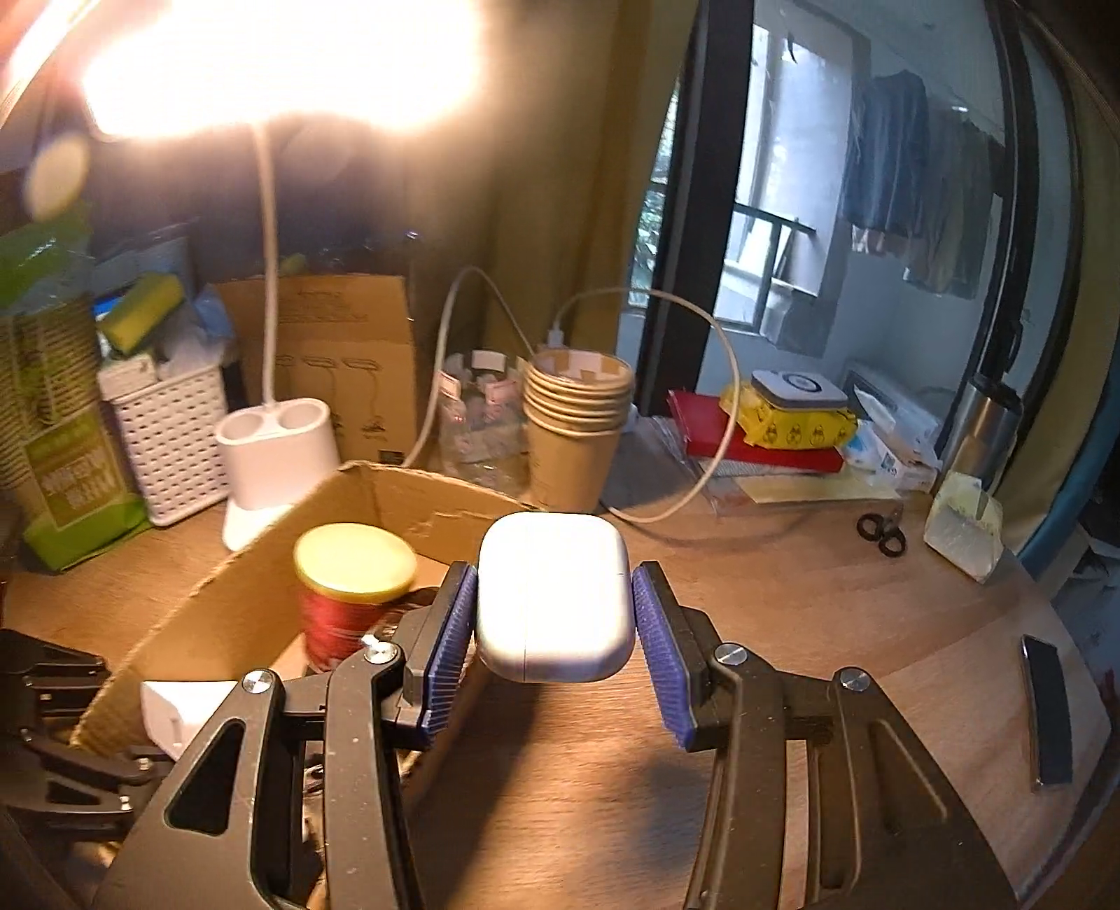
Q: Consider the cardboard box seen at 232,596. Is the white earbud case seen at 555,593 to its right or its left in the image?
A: Right.
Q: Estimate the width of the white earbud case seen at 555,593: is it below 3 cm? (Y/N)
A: N.
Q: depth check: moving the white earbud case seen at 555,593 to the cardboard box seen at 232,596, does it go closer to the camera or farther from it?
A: Farther.
